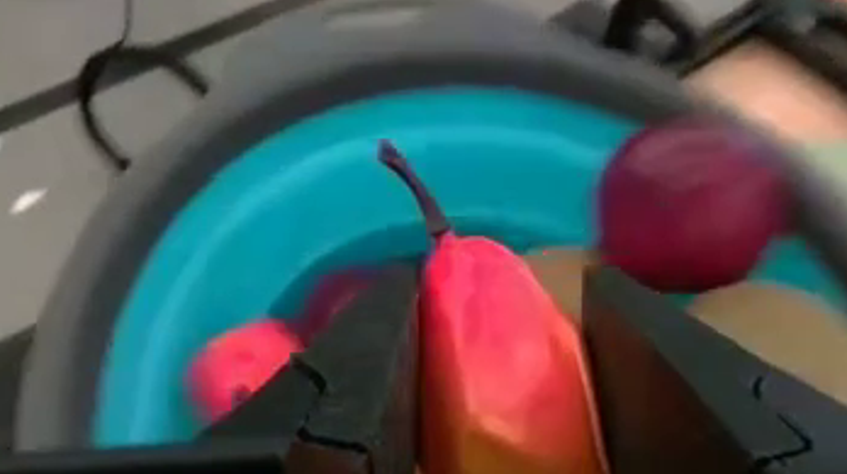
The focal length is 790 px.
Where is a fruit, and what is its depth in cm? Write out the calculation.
Position in the image: (694, 185)
Endpoints: (599, 205), (789, 205)
Size in the image = 789 − 599 = 190 px
True size ≈ 4.6 cm
Depth = focal length × true size / size in the image = 790 × 4.6 / 190 = 19.1 cm
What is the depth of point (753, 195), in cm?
18.7
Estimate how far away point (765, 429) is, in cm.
6.3
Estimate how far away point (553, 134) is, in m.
0.241
